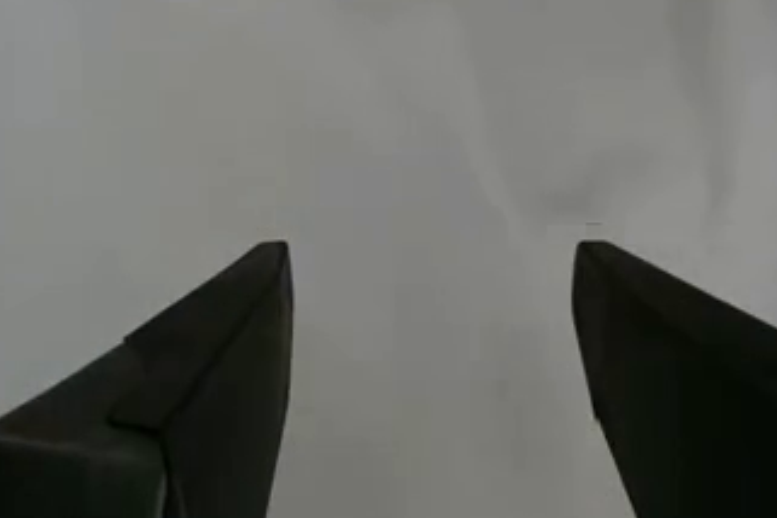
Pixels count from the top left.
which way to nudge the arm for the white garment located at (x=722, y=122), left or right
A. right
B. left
A
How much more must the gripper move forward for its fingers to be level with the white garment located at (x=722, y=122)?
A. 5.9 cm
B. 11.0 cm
B
